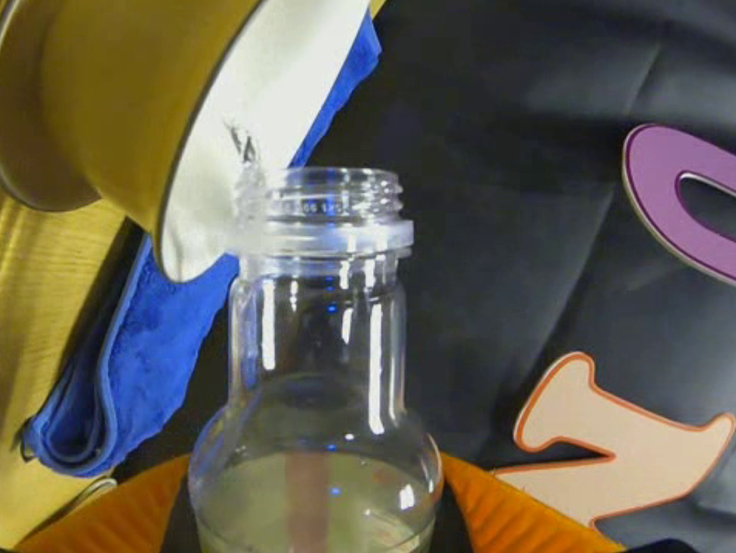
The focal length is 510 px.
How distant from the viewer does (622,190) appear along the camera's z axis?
50.4 cm

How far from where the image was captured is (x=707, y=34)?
0.449 m

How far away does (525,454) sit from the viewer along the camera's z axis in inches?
18.98

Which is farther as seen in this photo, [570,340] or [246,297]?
[570,340]

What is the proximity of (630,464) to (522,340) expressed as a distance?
0.757 ft

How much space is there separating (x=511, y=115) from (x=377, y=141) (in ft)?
0.506

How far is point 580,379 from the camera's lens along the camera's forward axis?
486 millimetres

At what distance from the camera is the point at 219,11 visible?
0.199 feet

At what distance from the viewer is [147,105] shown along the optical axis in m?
0.067

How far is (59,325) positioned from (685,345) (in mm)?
606

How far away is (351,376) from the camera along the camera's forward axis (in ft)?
0.336

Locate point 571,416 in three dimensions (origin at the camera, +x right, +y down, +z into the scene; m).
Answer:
(0.220, 0.173, 0.482)

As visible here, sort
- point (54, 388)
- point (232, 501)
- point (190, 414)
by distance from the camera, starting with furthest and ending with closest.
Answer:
point (190, 414) > point (54, 388) > point (232, 501)

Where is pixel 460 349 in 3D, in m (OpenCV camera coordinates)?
(0.095, 0.085, 0.490)

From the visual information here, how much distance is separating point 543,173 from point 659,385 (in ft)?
1.012

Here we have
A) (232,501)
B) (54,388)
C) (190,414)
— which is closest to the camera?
(232,501)

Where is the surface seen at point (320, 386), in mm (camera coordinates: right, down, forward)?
(-10, 27, 102)

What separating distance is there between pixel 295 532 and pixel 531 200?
479mm

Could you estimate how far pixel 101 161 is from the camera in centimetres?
7.8

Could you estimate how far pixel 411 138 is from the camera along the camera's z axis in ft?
1.655

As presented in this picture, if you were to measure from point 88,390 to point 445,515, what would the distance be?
7.89 inches

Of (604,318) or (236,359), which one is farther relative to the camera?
(604,318)

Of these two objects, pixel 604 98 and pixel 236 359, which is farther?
pixel 604 98
